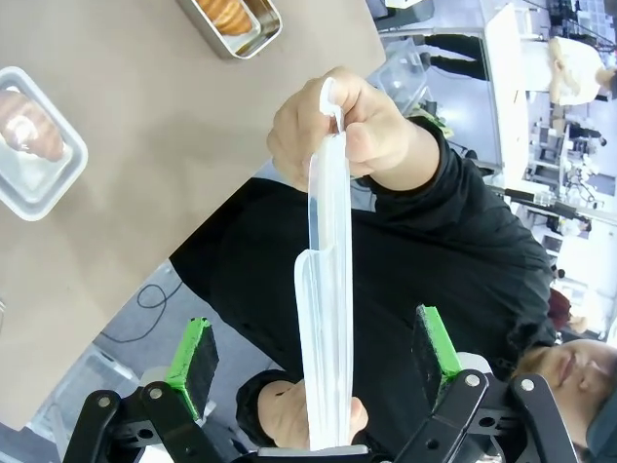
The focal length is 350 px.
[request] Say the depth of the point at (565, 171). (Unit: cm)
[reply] About 379.8cm.
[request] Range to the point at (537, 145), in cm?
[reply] About 384.2cm.
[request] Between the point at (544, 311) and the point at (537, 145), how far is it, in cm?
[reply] About 447.3cm.
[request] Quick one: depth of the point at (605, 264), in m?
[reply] About 3.325m.
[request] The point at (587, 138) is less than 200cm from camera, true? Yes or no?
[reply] No.
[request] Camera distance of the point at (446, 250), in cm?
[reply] About 49.4cm.
